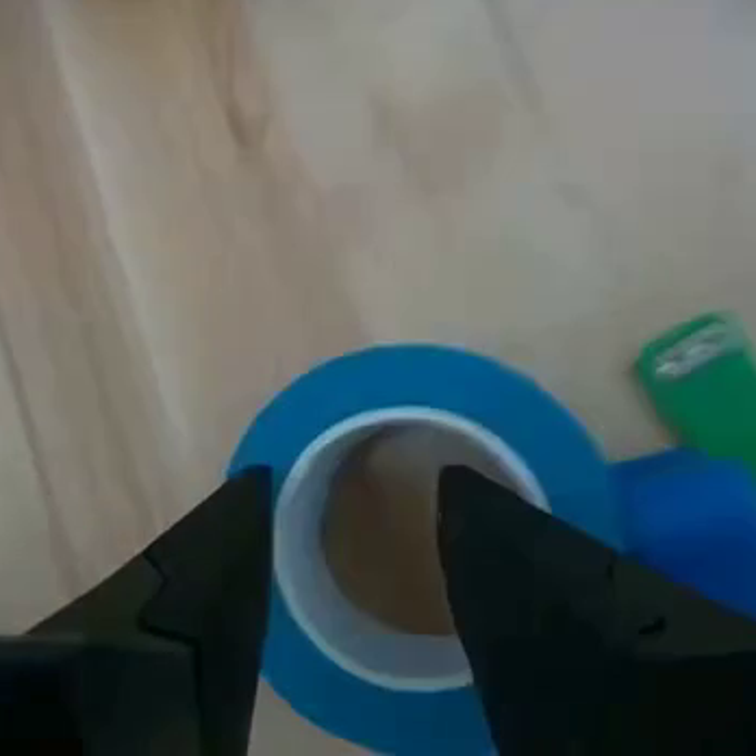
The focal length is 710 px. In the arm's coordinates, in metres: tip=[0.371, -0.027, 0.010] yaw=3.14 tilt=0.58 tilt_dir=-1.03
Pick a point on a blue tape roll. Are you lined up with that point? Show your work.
Blue tape roll: at (433, 376)
Where the gripper would land: (388, 490)
Error right in the image ≈ 0.012 m
Error up in the image ≈ 0.017 m
Image right, in the arm's axes = (cos(yaw), sin(yaw)) = (cos(3.14), sin(3.14)) = (-1.000, 0.002)
Image up, in the arm's axes = (-sin(yaw), cos(yaw)) = (-0.002, -1.000)
Move = error right × image right + error up × image up = 0.012 × (-1.000, 0.002) + 0.017 × (-0.002, -1.000) = (-0.012, -0.017) m
Goal = tip + move = (0.371, -0.027) + (-0.012, -0.017) = (0.359, -0.044) m
Distance to move = √((-0.012)² + (-0.017)²) = 0.021 m
Lined up (within 0.02 m)? 0.021 ≥ 0.02, so no
